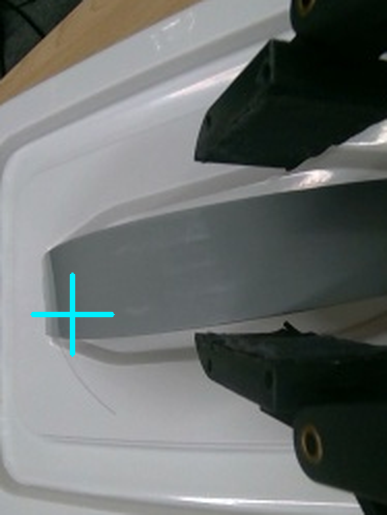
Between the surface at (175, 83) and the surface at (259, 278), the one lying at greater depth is the surface at (175, 83).
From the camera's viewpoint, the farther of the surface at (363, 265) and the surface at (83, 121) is the surface at (83, 121).
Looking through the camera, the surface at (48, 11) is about 58.0 inches away.
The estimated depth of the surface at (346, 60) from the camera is 3.1 inches.
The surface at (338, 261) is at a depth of 3.7 inches.
